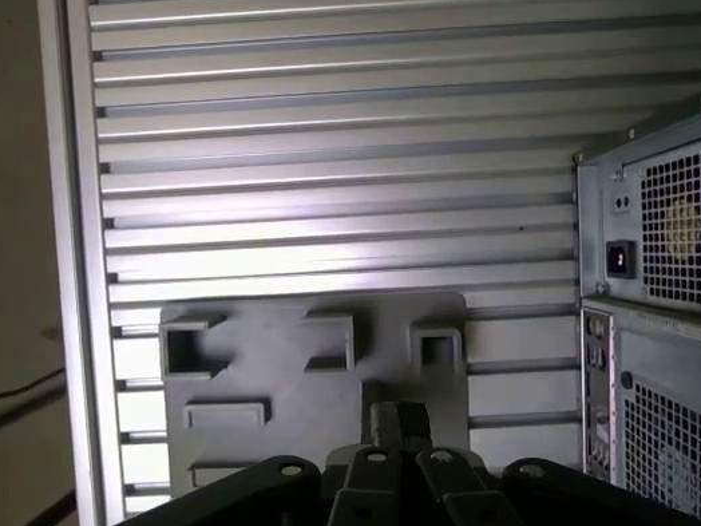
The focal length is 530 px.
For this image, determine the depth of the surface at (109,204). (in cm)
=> 38.6cm
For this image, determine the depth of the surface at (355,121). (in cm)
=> 37.6cm
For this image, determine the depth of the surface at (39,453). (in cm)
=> 119.0cm
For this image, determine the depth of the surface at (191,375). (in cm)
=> 33.9cm
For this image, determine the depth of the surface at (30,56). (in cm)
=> 117.9cm
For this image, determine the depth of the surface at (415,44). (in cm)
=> 37.3cm
